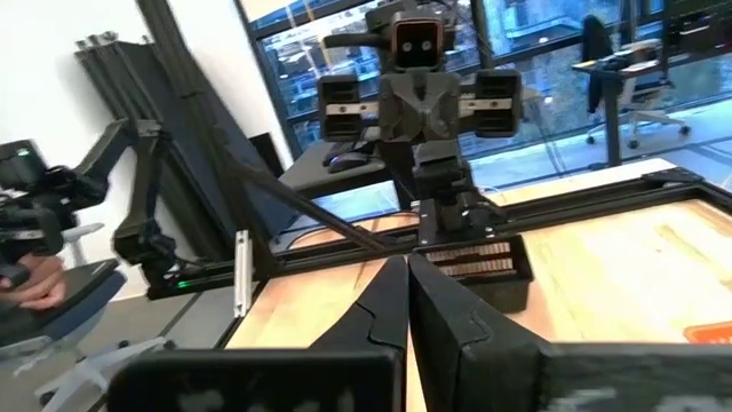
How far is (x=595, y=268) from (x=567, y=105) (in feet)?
10.98

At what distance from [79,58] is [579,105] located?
12.880 feet

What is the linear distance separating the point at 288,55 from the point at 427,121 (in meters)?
3.50

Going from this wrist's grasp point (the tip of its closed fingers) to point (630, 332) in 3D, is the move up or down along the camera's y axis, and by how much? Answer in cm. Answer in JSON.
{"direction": "down", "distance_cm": 11.2}

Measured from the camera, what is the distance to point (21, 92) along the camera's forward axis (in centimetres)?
217.5

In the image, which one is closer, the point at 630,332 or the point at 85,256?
the point at 630,332

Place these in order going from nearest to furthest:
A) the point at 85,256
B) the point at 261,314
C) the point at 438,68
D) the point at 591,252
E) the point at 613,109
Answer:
1. the point at 438,68
2. the point at 591,252
3. the point at 261,314
4. the point at 85,256
5. the point at 613,109

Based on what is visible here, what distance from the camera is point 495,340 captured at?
59mm

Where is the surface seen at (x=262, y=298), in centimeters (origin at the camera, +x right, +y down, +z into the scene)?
(-19.6, 16.3, 65.2)

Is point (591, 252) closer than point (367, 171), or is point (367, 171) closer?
point (591, 252)

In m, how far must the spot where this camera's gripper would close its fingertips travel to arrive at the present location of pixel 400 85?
0.26

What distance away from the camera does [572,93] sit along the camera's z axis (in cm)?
326.9

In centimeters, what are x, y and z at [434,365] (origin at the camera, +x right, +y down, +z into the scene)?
(1.2, 3.3, 7.5)

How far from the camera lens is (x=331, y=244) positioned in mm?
731

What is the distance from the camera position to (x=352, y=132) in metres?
0.36

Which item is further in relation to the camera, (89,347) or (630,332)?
(89,347)

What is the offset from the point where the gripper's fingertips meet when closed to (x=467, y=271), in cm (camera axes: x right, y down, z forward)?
(12.4, 7.6, 42.1)

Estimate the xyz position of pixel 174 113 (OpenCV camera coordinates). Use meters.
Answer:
(-1.427, -0.660, 2.631)

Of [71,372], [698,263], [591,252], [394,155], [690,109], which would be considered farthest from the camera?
[690,109]

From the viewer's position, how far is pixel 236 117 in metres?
3.40

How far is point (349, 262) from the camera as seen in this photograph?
0.68 m

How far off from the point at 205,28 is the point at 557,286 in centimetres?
354.2

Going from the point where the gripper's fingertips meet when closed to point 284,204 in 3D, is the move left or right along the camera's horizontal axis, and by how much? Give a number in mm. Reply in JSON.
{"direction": "left", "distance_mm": 168}

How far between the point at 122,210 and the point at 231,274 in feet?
7.49

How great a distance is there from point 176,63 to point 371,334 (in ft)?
2.13

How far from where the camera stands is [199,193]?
9.111 ft

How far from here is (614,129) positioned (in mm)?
2541
